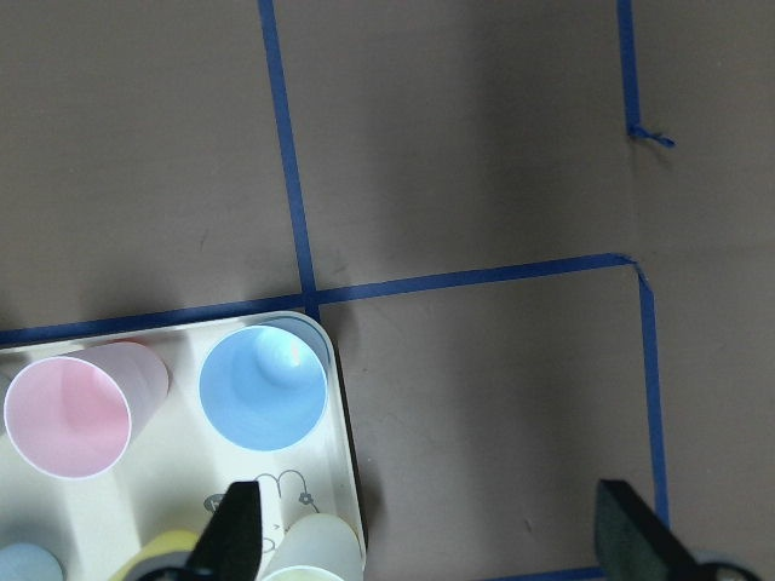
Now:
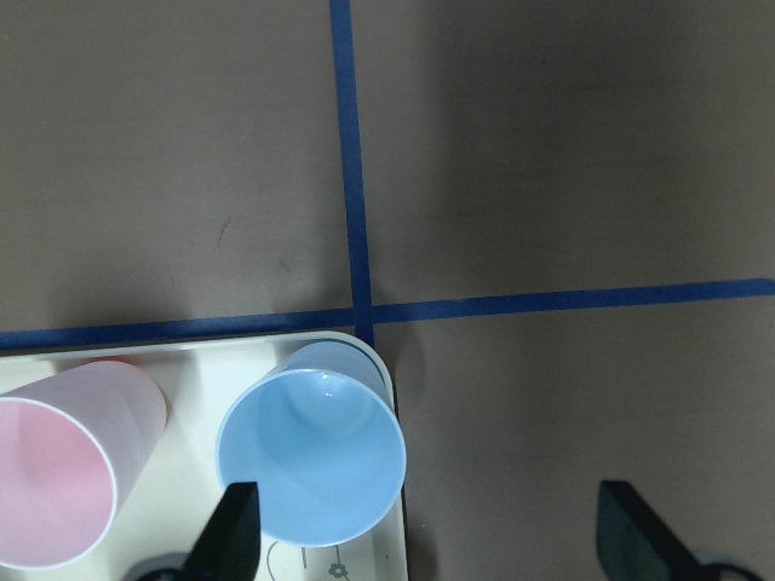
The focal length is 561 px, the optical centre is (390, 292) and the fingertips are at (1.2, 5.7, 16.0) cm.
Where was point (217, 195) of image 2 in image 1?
[197, 215]
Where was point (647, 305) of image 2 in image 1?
[522, 279]
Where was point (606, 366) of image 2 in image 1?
[495, 327]
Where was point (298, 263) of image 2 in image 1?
[259, 262]
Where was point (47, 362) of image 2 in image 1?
[80, 344]
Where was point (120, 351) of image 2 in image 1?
[133, 334]
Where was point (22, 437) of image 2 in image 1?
[64, 396]
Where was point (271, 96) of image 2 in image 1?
[231, 141]
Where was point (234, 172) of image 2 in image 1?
[208, 198]
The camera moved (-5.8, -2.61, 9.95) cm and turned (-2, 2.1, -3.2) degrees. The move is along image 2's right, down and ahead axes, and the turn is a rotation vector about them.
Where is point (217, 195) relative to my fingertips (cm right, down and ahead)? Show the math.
Same point in image 1: (197, 215)
Lens distortion: small
Corrected for the turn = (197, 215) rotated by (2, -2.1, 3.2) degrees = (178, 182)
Shift in x = 178 - 217 = -39 px
Pixels from centre = 178 - 390 = -212 px
Depth = (focal length × move right - pixels from centre × move ahead) / shift = (561 × (-5.8) - (-212) × 9.95) / (-39) = (-3253.8 - (-2109.4)) / (-39) = -1144.4 / (-39) = 29.3 cm
Right of the camera = (x - centre x) × depth / focal length = (217 - 390) × 29.3 / 561 = -9.0 cm
Down from the camera = (y - centre y) × depth / focal length = (195 - 292) × 29.3 / 561 = -5.1 cm
From the fingertips = (right, down, depth) - fingertips = (-9.0, -5.1, 29.3) - (1.2, 5.7, 16.0) = (-10.2, -10.8, 13.3) cm
Would the fingertips close on that exact spot? no
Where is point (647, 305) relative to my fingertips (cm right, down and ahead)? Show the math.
Same point in image 1: (522, 279)
Lens distortion: small
Corrected for the turn = (522, 279) rotated by (2, -2.1, 3.2) degrees = (502, 266)
Shift in x = 502 - 647 = -145 px
Pixels from centre = 502 - 390 = 112 px
Depth = (focal length × move right - pixels from centre × move ahead) / shift = (561 × (-5.8) - 112 × 9.95) / (-145) = (-3253.8 - 1114.4) / (-145) = -4368.2 / (-145) = 30.1 cm
Right of the camera = (x - centre x) × depth / focal length = (647 - 390) × 30.1 / 561 = 13.8 cm
Down from the camera = (y - centre y) × depth / focal length = (305 - 292) × 30.1 / 561 = 0.7 cm
From the fingertips = (right, down, depth) - fingertips = (13.8, 0.7, 30.1) - (1.2, 5.7, 16.0) = (12.6, -5.0, 14.1) cm
Would the fingertips close on that exact spot? no
